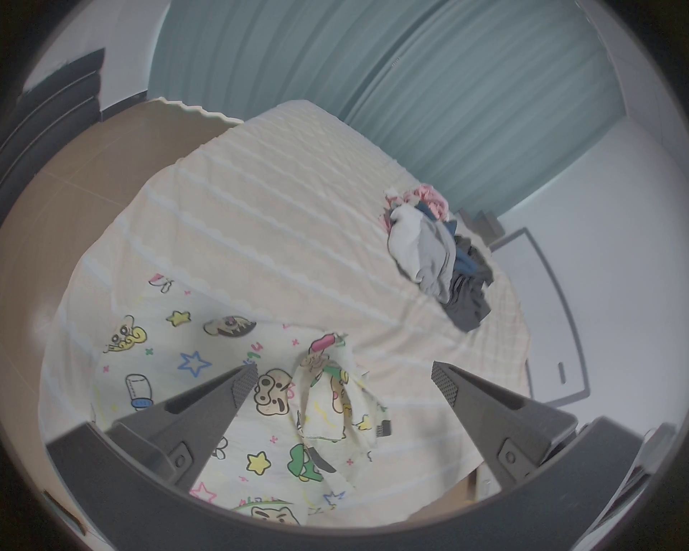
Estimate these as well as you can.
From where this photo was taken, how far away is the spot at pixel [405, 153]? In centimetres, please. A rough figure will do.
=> The spot at pixel [405, 153] sits about 121 cm away.
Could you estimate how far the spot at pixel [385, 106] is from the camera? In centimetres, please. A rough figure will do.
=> Looks like 94 cm.
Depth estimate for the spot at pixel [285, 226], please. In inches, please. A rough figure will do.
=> Close to 12 in.
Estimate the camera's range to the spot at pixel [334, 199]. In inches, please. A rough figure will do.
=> 17 in or so.
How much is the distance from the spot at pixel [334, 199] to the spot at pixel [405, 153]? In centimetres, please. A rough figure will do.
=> About 117 cm, straight-line.
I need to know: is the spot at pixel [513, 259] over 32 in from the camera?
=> yes
